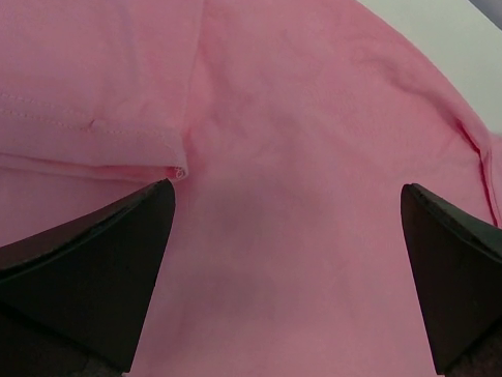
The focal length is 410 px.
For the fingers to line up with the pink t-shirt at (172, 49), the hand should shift 6.1cm to the left.
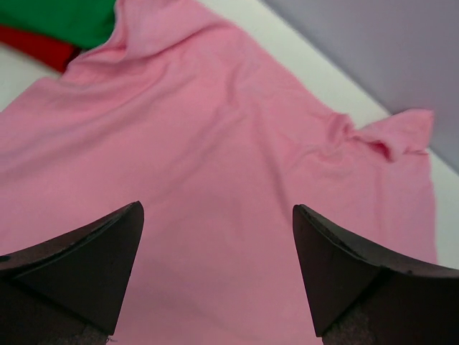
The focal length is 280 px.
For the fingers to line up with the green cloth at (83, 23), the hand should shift 14.3cm to the left.
